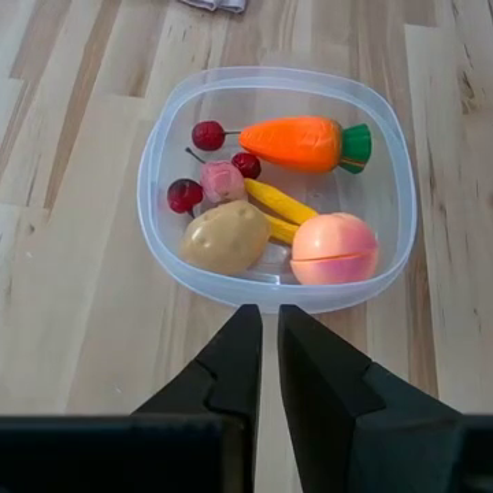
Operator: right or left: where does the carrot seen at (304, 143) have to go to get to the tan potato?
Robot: left
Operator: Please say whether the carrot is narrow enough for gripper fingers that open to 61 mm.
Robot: Yes.
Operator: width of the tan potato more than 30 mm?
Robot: Yes.
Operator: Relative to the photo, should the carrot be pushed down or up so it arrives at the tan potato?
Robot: down
